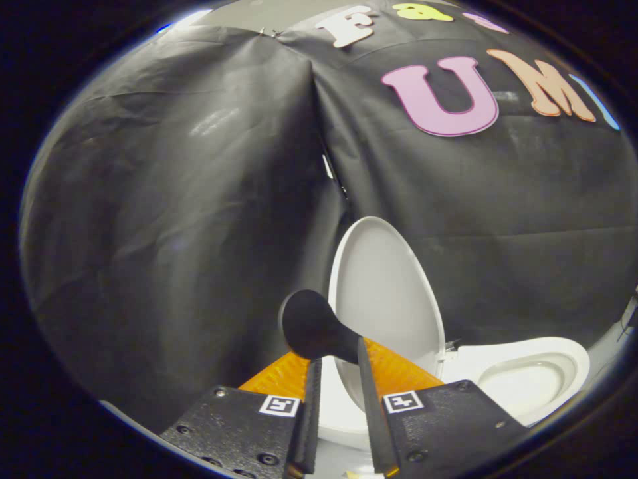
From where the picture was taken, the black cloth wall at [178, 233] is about 27 centimetres away.
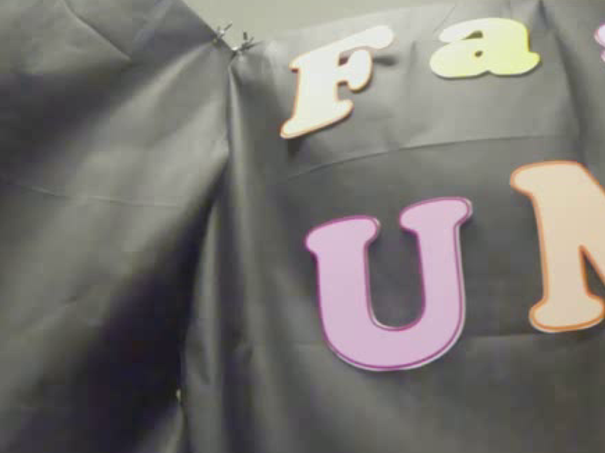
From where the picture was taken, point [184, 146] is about 109 centimetres away.
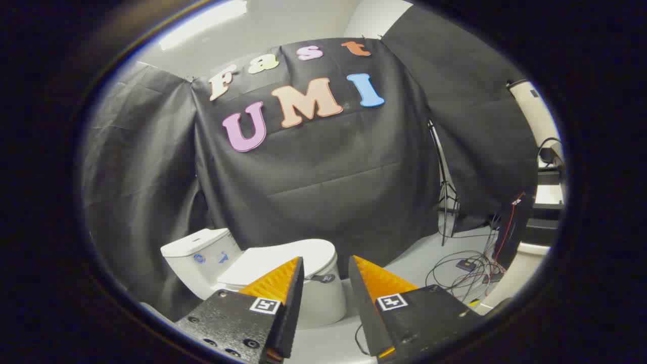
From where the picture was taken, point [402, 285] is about 8 centimetres away.
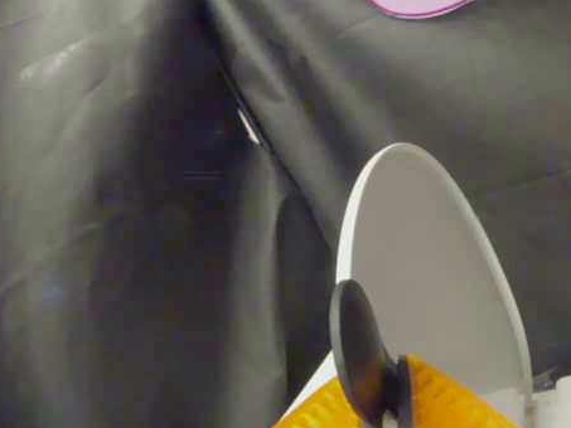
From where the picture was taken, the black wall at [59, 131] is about 42 centimetres away.
